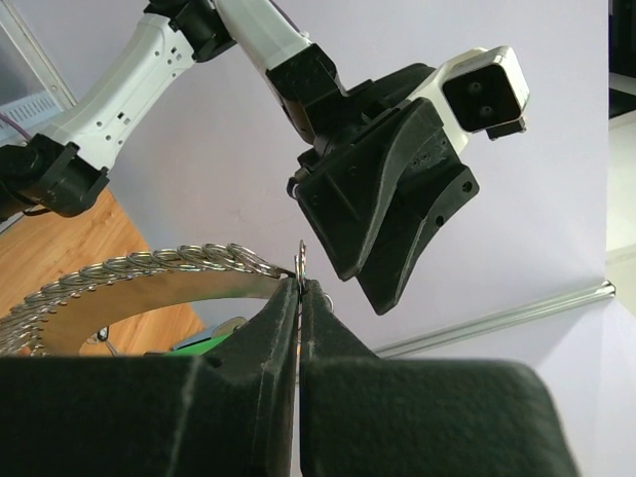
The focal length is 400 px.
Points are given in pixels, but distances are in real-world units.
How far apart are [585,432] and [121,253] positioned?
0.92 metres

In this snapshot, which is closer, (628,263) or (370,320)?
(370,320)

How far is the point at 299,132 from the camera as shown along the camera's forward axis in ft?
1.26

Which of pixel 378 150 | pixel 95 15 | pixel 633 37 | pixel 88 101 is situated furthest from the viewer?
pixel 633 37

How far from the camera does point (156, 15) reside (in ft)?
1.54

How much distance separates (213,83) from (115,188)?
0.30 m

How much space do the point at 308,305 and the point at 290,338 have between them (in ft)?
0.07

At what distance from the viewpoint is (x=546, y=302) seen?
98.4 centimetres

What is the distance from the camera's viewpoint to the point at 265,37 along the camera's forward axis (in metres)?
0.40

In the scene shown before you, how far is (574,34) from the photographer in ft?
2.21

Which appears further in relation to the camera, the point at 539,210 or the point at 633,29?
the point at 633,29

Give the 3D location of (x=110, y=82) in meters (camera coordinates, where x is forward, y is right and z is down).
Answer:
(0.460, -0.241, -0.181)

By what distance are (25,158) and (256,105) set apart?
40.1 cm

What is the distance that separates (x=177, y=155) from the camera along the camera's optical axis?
2.537 feet

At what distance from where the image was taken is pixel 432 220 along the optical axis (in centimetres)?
24.7

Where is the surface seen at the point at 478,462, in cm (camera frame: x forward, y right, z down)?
(2.9, 1.2, 1.6)

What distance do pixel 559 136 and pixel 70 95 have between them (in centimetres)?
90.8

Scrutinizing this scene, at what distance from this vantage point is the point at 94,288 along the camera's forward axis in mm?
149

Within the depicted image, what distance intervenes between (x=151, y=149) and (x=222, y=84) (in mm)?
191

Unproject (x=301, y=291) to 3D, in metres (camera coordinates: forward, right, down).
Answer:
(0.133, -0.005, 0.017)

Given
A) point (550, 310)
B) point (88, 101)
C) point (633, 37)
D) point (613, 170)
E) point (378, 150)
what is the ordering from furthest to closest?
1. point (633, 37)
2. point (613, 170)
3. point (550, 310)
4. point (88, 101)
5. point (378, 150)

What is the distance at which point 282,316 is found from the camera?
10.5cm

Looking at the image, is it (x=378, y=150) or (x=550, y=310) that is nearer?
(x=378, y=150)
